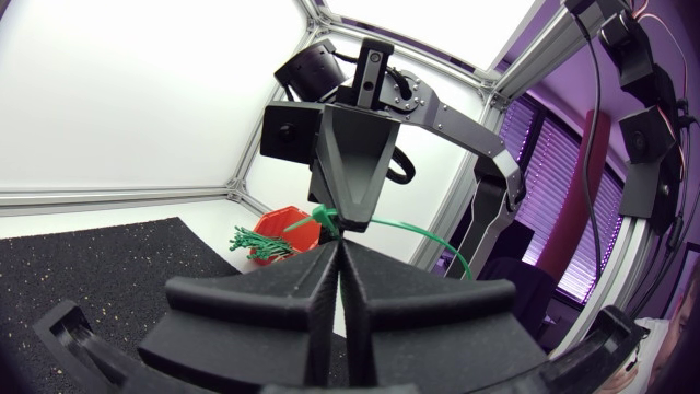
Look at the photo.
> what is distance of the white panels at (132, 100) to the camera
around 0.39 m
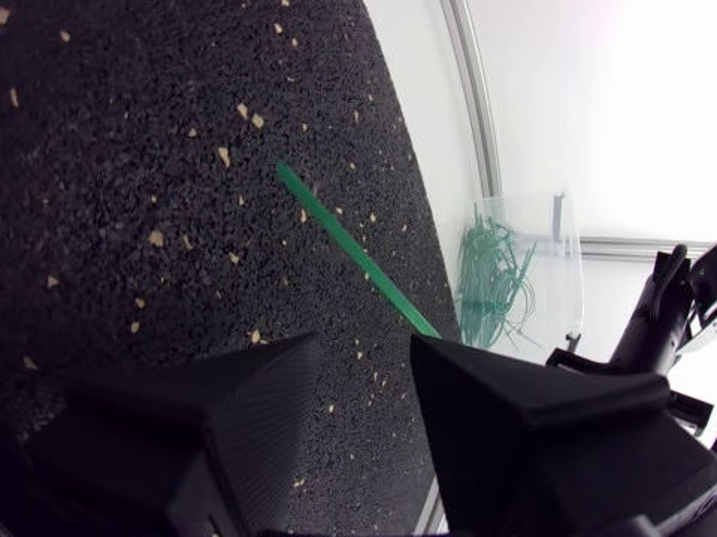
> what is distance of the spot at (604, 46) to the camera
around 0.37 m
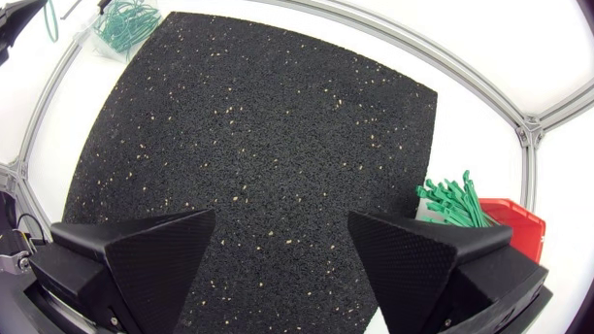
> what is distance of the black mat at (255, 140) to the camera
around 0.30 m
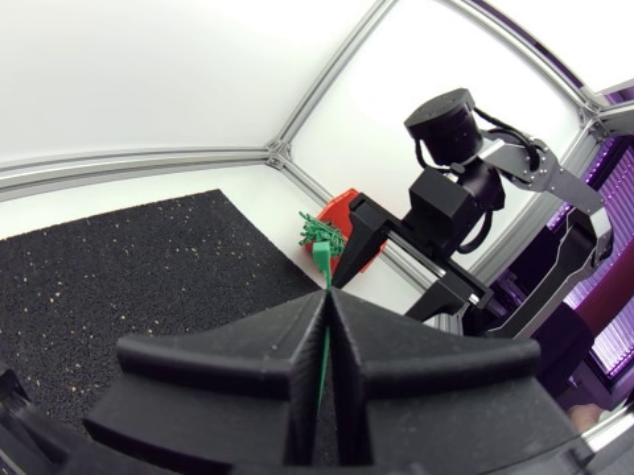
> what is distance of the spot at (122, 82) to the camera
around 0.34 m
